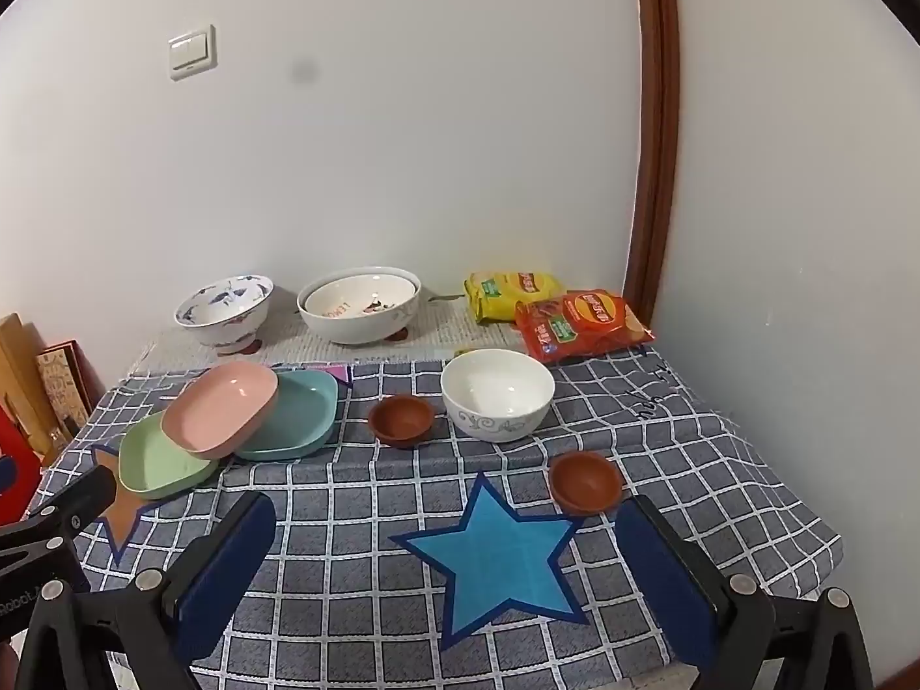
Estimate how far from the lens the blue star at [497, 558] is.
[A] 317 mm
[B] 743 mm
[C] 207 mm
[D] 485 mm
A

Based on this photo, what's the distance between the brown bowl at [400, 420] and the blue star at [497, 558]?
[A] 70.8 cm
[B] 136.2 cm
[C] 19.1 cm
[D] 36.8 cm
C

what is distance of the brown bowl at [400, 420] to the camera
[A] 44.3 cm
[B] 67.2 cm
A

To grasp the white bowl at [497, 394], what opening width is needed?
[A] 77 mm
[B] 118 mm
B

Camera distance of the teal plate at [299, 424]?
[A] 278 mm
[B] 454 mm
B

